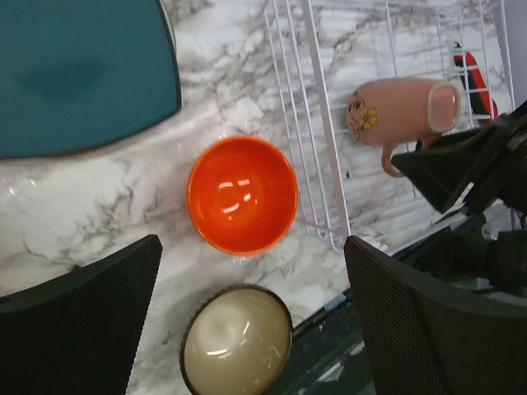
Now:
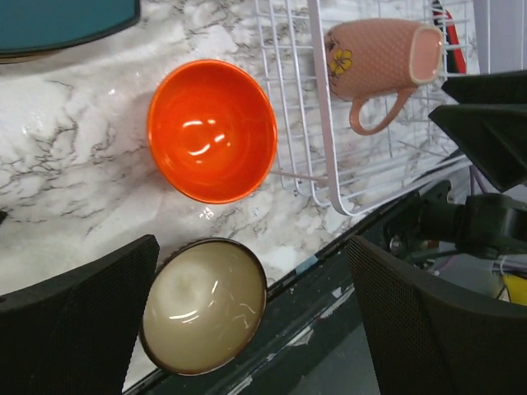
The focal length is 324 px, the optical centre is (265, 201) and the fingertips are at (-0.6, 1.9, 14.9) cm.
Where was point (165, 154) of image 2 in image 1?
[201, 214]
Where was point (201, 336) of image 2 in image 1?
[234, 372]
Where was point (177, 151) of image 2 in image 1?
[211, 210]
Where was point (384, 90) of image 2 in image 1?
[410, 138]
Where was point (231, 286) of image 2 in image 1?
[260, 327]
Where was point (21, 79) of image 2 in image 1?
[93, 162]
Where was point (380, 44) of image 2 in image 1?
[399, 101]
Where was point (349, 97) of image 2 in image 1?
[378, 145]
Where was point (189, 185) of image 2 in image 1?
[221, 239]
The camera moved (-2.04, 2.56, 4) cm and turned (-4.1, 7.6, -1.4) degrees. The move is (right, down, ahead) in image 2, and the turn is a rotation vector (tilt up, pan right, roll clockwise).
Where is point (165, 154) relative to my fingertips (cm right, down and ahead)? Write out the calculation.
In image 1: (201, 214)
Lens distortion: small
Without the rotation = (201, 214) rotated by (4.1, -7.6, 1.4) degrees = (155, 189)
Disparity in y = 189 - 154 = 35 px
Pixels from centre = 189 - 201 = -12 px
Depth = (focal length * move down - pixels from centre * move ahead) / disparity = (324 * 2.56 - (-12) * 4) / 35 = (829.44 - (-48)) / 35 = 877.44 / 35 = 25.1 cm
Right of the camera = (x - centre x) * depth / focal length = (165 - 265) * 25.1 / 324 = -7.7 cm
Down from the camera = (y - centre y) * depth / focal length = (154 - 201) * 25.1 / 324 = -3.6 cm
Offset = (right, down, depth) - fingertips = (-7.7, -3.6, 25.1) - (-0.6, 1.9, 14.9) = (-7.1, -5.5, 10.2) cm
Between the fingers? no
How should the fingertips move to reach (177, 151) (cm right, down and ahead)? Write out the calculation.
In image 1: (211, 210)
Lens distortion: small
Without the rotation = (211, 210) rotated by (4.1, -7.6, 1.4) degrees = (166, 185)
Disparity in y = 185 - 151 = 34 px
Pixels from centre = 185 - 201 = -16 px
Depth = (focal length * move down - pixels from centre * move ahead) / disparity = (324 * 2.56 - (-16) * 4) / 34 = (829.44 - (-64)) / 34 = 893.44 / 34 = 26.3 cm
Right of the camera = (x - centre x) * depth / focal length = (177 - 265) * 26.3 / 324 = -7.1 cm
Down from the camera = (y - centre y) * depth / focal length = (151 - 201) * 26.3 / 324 = -4.1 cm
Offset = (right, down, depth) - fingertips = (-7.1, -4.1, 26.3) - (-0.6, 1.9, 14.9) = (-6.5, -6.0, 11.4) cm
Between the fingers? no
